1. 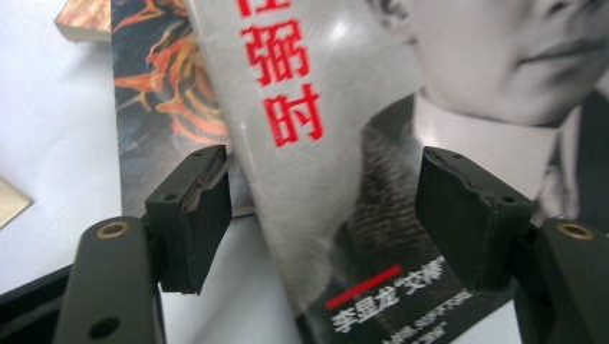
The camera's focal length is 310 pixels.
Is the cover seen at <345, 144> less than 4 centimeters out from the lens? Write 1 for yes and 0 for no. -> 0
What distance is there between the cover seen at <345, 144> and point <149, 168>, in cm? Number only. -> 7.5
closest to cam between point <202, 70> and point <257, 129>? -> point <257, 129>
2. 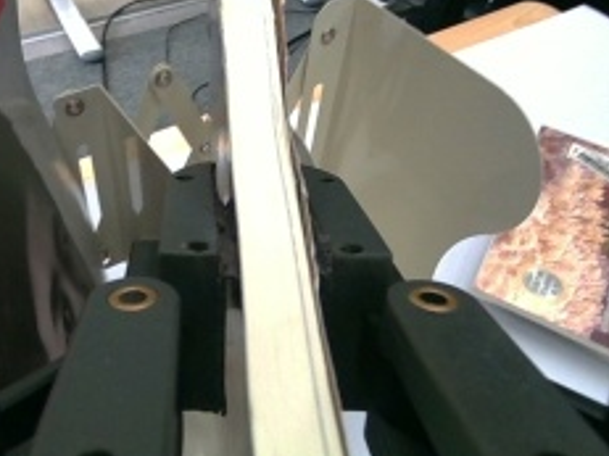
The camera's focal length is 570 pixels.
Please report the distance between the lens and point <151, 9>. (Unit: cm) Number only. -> 179.0
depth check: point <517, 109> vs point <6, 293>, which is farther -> point <517, 109>
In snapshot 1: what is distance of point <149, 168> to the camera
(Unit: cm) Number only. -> 12.0
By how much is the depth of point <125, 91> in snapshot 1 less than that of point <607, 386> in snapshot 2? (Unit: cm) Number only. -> 24.5
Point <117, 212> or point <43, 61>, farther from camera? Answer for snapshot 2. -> point <43, 61>
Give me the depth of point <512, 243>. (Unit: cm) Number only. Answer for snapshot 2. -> 40.1
